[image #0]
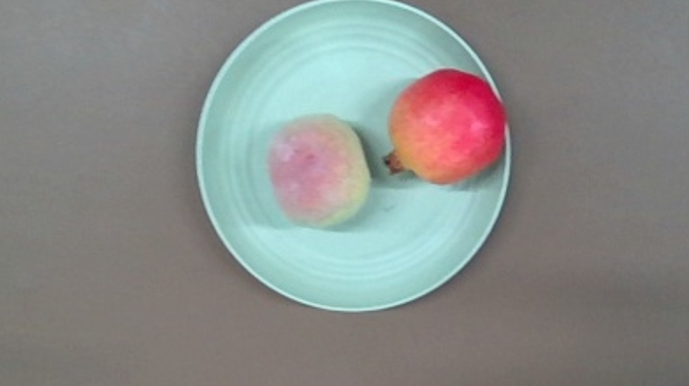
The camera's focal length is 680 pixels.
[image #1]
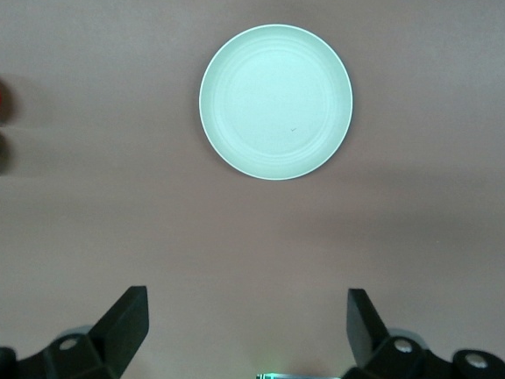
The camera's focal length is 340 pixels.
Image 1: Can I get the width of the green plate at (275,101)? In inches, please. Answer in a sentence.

The true width of the green plate at (275,101) is 9.0 in.

